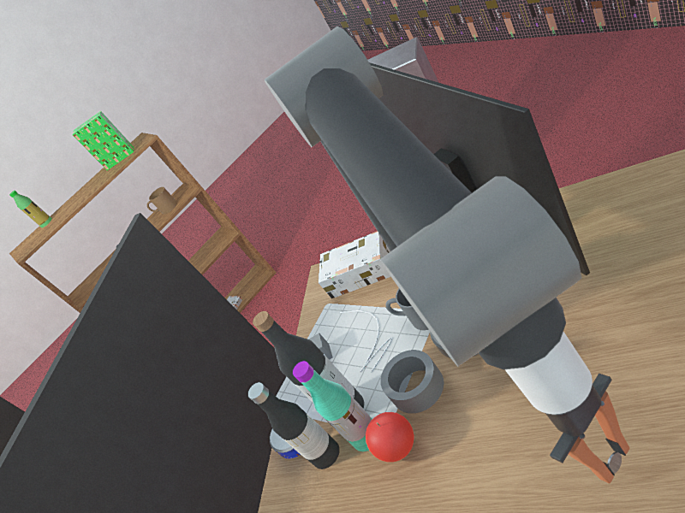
Question: How much distance separates the camera from the box near (353, 265)? (in m)
Answer: 1.334

Question: Distance of the coin near (615, 462) from camera < 0.22 m? Return a boolean.
Answer: false

Question: Which is farther from the spot the photo was taken from, point (384, 244) or point (447, 191)?
Answer: point (384, 244)

Question: closer to camera: point (547, 436) or point (369, 383)?
Answer: point (547, 436)

Question: Given point (394, 495) and point (372, 237), return the one closer to the camera.
Answer: point (394, 495)

Question: how far apart the coin near (615, 462) and point (394, 495)
(in m)
Answer: 0.499

Question: If you stretched a string from the box near (353, 265) straight to point (369, 383), how long would it be? (in m)
Answer: 0.295

Question: Let me know the depth of point (302, 360). (in m)
Answer: 1.000

